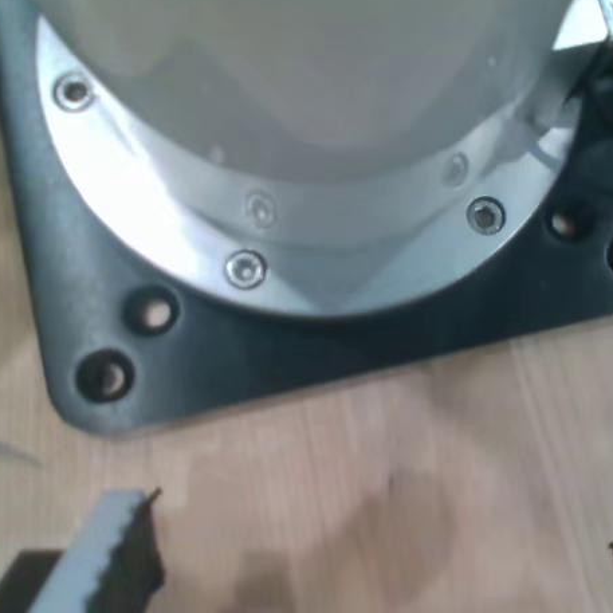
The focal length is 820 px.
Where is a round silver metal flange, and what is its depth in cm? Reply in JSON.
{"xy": [373, 244], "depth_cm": 17.5}
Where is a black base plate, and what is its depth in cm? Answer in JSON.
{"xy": [220, 357], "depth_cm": 17.9}
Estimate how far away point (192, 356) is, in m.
0.18
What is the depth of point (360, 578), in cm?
17.8
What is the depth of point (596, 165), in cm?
19.4
